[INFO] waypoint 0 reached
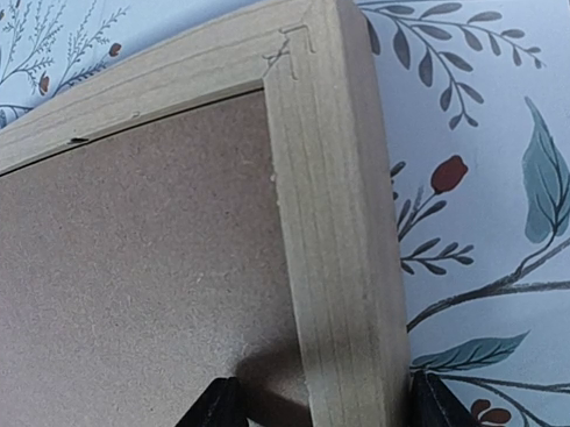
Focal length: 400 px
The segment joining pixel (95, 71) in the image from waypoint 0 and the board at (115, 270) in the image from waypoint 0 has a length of 3 inches.
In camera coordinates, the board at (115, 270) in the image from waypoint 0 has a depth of 5 inches.
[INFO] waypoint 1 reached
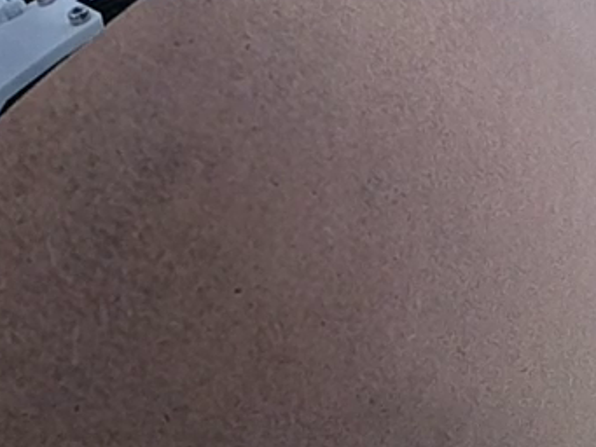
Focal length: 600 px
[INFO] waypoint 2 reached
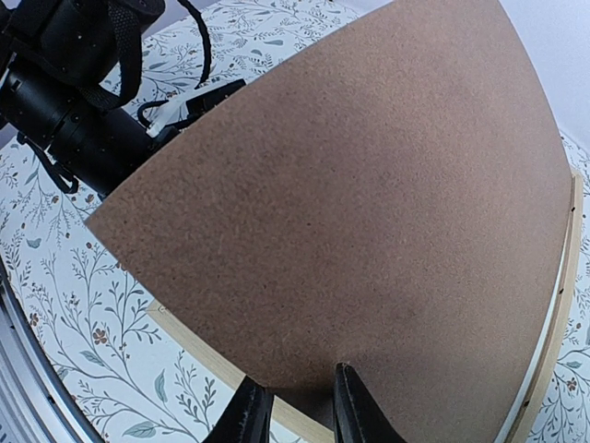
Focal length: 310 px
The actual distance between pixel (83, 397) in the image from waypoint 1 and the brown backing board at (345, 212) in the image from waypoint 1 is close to 2 inches.
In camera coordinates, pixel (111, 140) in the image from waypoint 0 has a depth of 4 inches.
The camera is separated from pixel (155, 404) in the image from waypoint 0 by 5 inches.
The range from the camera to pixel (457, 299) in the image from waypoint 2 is 5 inches.
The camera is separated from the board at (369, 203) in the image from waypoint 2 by 4 inches.
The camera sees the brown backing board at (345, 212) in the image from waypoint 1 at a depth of 4 inches.
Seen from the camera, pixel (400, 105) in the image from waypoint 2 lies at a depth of 5 inches.
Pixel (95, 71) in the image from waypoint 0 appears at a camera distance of 6 inches.
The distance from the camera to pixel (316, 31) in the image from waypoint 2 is 18 inches.
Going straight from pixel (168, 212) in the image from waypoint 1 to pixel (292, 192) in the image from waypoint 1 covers 1 inch.
